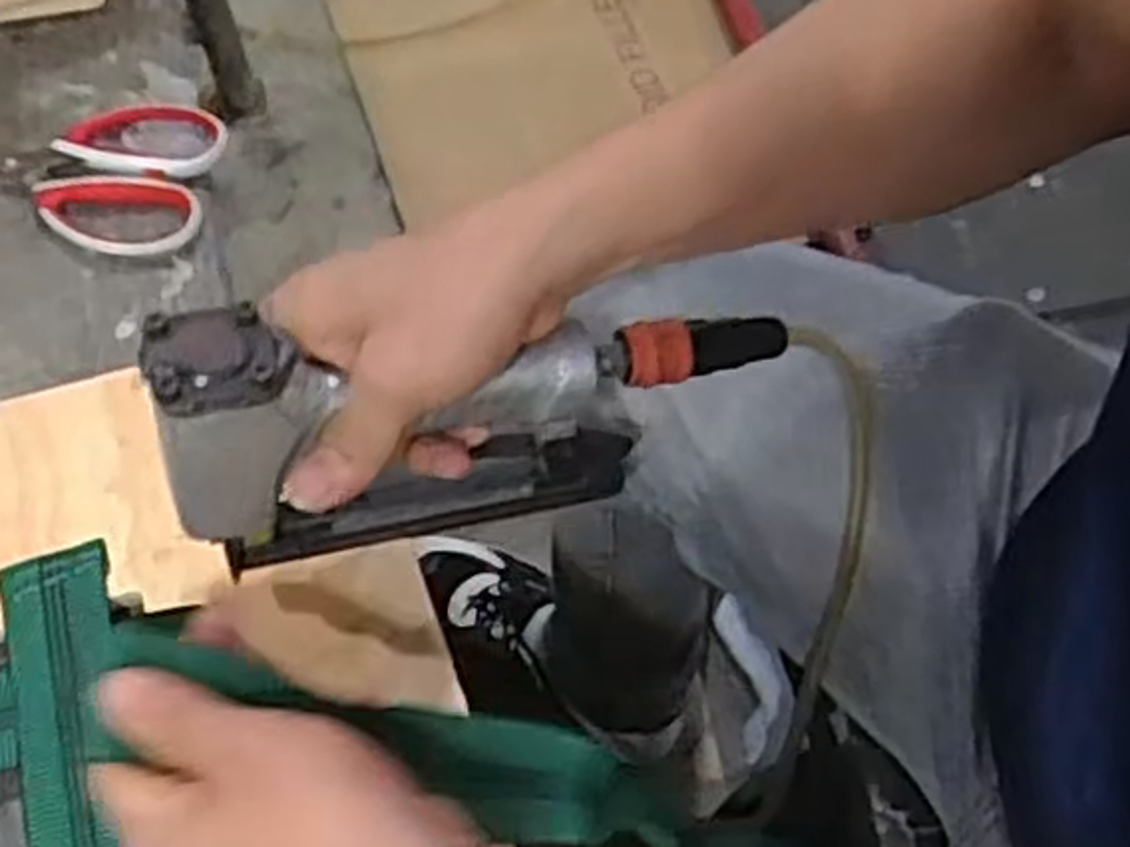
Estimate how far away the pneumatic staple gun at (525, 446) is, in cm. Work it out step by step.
Edge pixels: (161, 447), (788, 348)
Physical size ~ 25.7 cm
Size in pixels = sqrt((788 - 161)**2 + (447 - 348)**2) = 635 px
Focal length ~ 1260 px
Distance = focal length * physical size / size in pixels = 1260 * 25.7 / 635 = 51.0 cm
